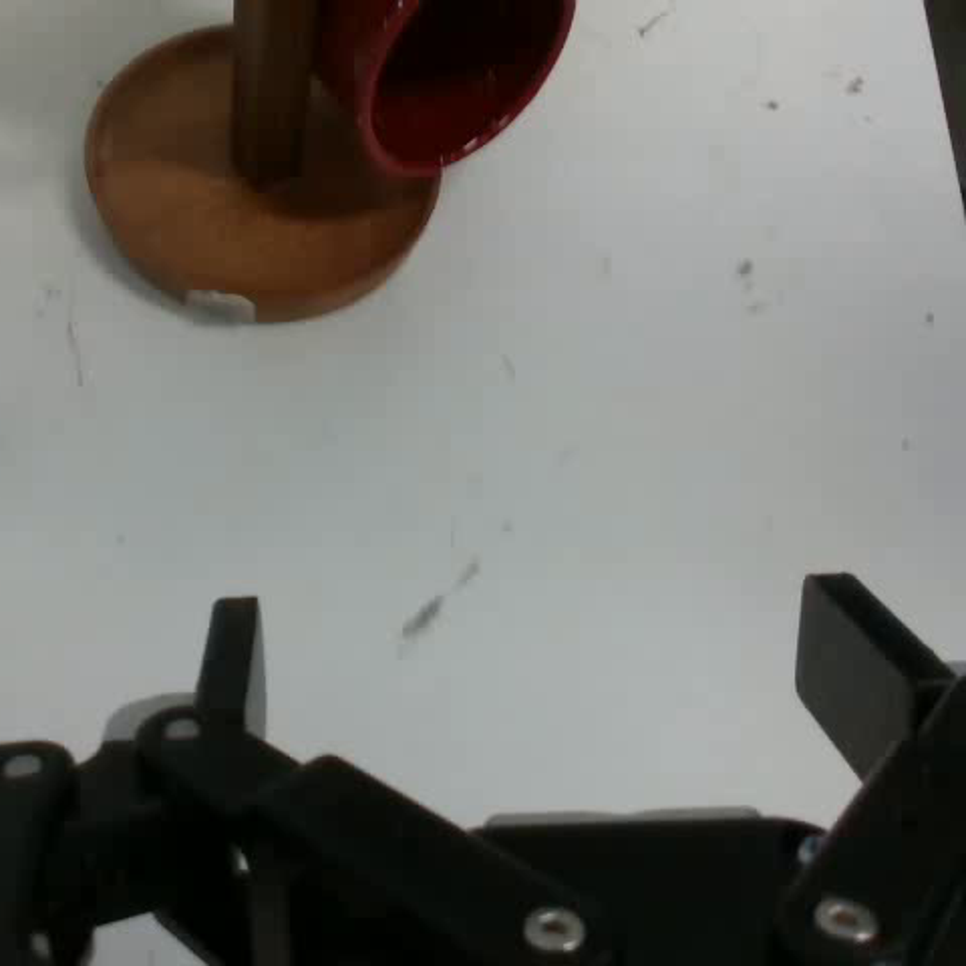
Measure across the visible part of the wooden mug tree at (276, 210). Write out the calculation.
True size ≈ 13.9 cm
Opposite edges: (165, 44), (341, 307)
Size in pixels = √((341 − 165)² + (307 − 44)²) = 316 px
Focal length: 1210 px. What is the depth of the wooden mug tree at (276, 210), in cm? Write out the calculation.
Depth = focal length × true size / size in pixels = 1210 × 13.9 / 316 = 53.2 cm
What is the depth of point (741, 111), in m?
0.58
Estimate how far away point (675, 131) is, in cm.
56.7
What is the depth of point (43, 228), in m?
0.50
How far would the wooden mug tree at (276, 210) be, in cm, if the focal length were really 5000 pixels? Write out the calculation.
Depth = focal length × true size / size in pixels = 5000 × 13.9 / 316 = 219.9 cm
